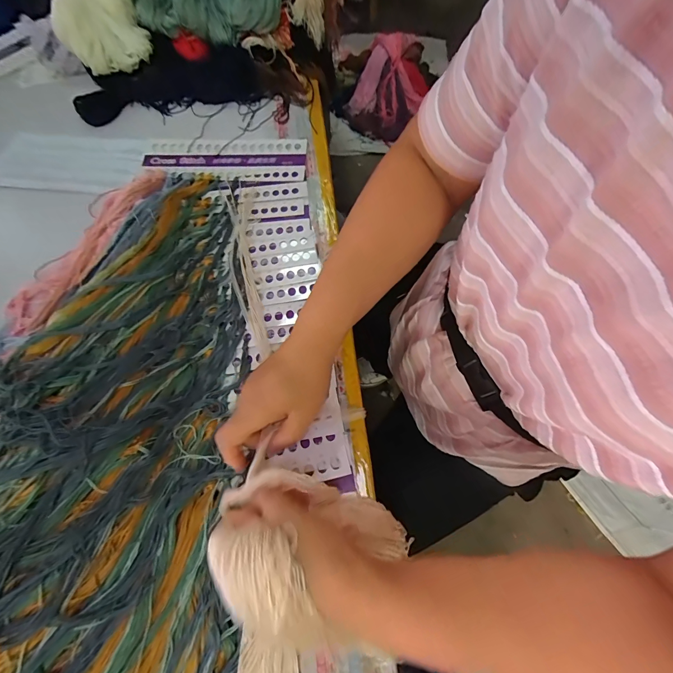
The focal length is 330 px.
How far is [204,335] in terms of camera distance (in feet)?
1.23

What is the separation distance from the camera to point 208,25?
51.6 cm

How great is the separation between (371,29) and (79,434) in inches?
81.51

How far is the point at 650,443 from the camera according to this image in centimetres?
18.1

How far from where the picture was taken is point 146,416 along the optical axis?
318 millimetres

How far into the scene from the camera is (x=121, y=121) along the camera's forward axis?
1.693 feet

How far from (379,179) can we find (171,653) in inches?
17.46

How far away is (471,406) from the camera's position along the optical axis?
35.4cm

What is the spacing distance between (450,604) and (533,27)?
0.35 m

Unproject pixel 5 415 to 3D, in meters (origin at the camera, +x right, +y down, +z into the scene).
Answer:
(-0.280, 0.067, 0.280)

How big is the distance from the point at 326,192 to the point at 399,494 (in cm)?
42.6

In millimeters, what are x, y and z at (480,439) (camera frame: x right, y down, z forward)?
(162, 116, 373)

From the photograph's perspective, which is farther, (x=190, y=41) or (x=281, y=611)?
(x=190, y=41)

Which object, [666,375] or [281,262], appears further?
[281,262]

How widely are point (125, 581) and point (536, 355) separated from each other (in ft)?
1.20

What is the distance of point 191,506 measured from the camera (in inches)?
12.19

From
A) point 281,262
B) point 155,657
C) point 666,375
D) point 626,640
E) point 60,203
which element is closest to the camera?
point 666,375

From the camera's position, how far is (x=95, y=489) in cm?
28.2

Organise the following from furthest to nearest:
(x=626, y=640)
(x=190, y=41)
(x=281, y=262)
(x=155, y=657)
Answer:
1. (x=190, y=41)
2. (x=281, y=262)
3. (x=155, y=657)
4. (x=626, y=640)

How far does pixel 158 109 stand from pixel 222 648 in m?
0.69

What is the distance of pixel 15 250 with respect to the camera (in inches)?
19.12

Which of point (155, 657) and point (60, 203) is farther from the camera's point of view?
point (60, 203)

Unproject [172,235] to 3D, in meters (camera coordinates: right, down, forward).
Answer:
(-0.208, -0.128, 0.421)
